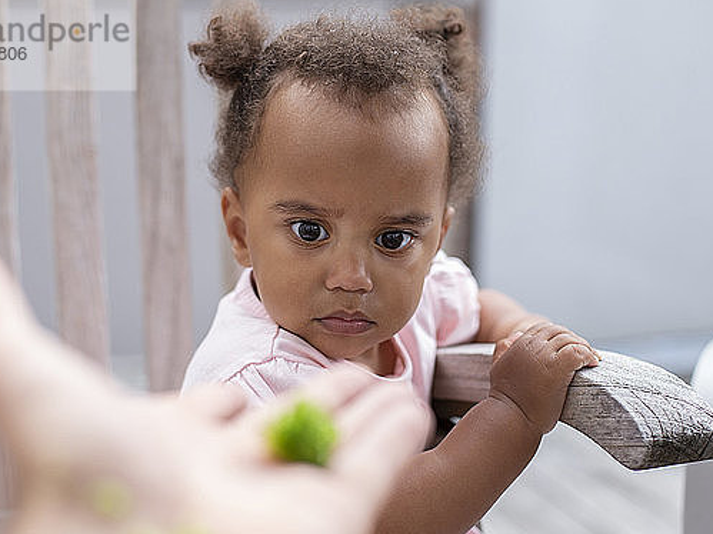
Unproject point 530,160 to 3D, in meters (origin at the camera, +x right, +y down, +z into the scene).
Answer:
(0.40, -0.24, 2.33)

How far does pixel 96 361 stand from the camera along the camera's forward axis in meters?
1.11

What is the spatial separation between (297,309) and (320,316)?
2 centimetres

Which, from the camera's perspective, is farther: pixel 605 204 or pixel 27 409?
pixel 605 204

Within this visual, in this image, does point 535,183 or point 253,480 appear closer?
point 253,480

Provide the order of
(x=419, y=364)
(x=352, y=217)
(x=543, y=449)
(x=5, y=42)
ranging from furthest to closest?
(x=543, y=449) > (x=5, y=42) > (x=419, y=364) > (x=352, y=217)

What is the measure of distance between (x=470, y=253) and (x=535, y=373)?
168 cm

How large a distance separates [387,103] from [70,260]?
50cm

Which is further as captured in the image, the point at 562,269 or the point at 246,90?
the point at 562,269

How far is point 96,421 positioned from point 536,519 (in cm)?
159

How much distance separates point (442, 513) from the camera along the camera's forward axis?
0.64 meters

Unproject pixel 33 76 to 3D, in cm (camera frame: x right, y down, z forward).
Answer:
(-36, -21, 113)

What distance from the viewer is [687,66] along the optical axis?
7.94 ft

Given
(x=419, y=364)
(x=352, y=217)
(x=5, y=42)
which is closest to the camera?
(x=352, y=217)

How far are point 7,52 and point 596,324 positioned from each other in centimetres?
174

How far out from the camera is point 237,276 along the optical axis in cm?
118

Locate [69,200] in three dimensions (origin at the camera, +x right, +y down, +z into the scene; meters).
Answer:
(-0.30, -0.07, 1.08)

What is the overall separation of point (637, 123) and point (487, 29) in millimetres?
447

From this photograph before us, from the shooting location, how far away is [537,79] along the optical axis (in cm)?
229

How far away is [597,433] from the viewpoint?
62 centimetres

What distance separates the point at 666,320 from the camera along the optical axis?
2.53 m

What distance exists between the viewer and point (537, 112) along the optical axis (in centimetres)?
231

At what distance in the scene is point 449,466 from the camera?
65 cm
